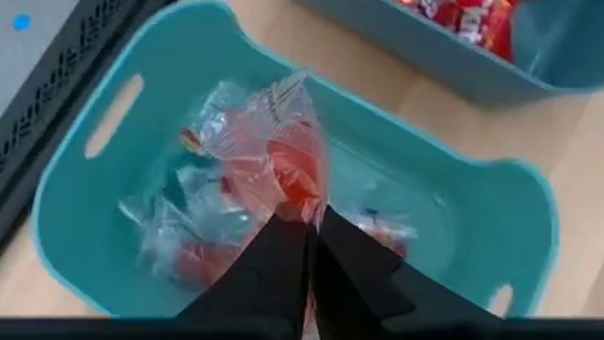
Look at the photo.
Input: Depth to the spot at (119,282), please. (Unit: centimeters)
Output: Its depth is about 21.5 cm.
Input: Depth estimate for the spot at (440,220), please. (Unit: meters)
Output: Estimated at 0.267 m.
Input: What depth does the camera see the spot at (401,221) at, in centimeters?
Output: I'd estimate 26.5 cm.
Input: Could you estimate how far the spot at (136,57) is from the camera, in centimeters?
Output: Maybe 20.8 cm.
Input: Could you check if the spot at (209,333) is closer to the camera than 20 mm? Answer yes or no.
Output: no
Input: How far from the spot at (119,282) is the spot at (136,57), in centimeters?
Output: The distance is about 10.7 cm.
